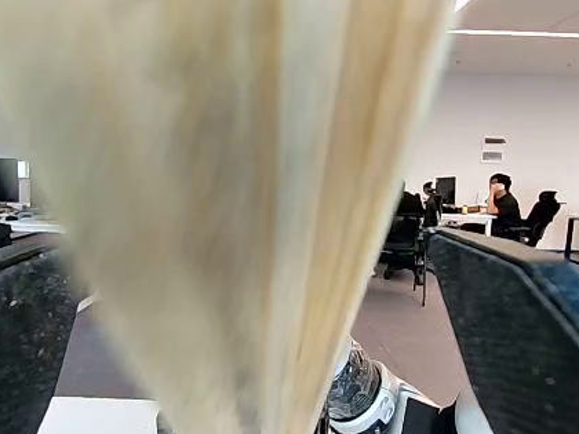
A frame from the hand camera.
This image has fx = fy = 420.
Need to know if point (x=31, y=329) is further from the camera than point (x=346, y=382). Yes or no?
No.

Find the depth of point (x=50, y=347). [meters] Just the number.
0.072

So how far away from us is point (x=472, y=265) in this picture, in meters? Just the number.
0.083

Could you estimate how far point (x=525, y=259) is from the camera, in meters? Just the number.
0.072

